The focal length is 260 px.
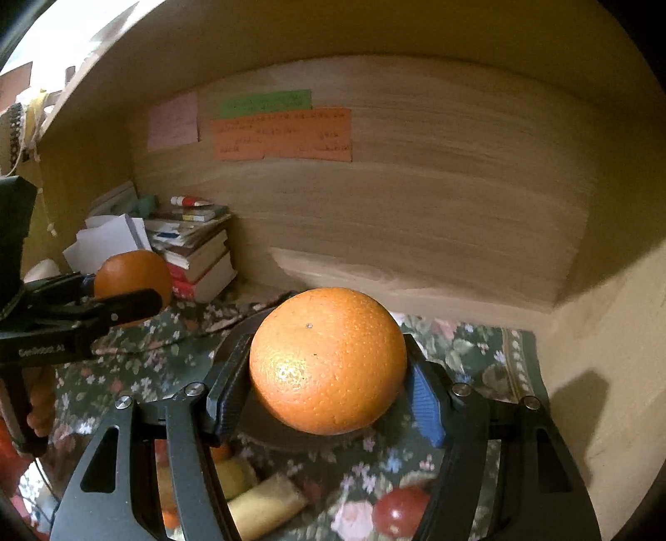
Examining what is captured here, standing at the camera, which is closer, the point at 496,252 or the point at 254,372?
the point at 254,372

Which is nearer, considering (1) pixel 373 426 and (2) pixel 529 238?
(1) pixel 373 426

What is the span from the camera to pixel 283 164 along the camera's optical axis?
30.4cm

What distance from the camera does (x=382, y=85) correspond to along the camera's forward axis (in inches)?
8.36

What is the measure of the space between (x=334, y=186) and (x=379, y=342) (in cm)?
25.0

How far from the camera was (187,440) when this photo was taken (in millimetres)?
49

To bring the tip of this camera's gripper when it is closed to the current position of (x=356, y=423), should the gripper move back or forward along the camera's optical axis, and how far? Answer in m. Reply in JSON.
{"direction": "back", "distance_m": 0.051}

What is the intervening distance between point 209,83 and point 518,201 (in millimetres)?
428

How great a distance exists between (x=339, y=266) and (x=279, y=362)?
28.2 centimetres

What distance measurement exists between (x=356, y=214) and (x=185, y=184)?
0.297 m

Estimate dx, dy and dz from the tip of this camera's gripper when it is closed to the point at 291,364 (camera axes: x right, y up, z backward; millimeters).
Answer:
(-13, 7, 48)

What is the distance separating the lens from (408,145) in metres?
0.242

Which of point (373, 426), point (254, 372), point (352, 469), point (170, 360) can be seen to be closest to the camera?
point (254, 372)

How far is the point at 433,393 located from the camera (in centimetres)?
7.0

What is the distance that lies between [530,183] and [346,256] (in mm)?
258

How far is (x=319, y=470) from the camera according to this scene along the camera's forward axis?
178 mm

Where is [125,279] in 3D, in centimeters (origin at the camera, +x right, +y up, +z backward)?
(-13.0, -0.2, -12.9)

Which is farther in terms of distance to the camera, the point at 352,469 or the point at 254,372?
the point at 352,469

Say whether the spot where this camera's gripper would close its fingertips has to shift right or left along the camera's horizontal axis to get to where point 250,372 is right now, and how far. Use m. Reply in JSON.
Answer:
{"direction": "left", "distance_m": 0.030}

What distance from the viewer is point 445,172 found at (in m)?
0.243

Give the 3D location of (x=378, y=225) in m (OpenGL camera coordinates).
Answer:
(0.064, 0.062, -0.308)

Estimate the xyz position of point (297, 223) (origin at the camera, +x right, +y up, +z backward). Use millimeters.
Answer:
(-40, 72, -345)

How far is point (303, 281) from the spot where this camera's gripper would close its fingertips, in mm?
269

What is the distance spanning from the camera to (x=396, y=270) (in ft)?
1.086

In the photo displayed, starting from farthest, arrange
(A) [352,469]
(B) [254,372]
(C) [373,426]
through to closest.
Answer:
(C) [373,426] → (A) [352,469] → (B) [254,372]

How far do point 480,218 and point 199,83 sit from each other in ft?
1.379

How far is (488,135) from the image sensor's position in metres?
0.201
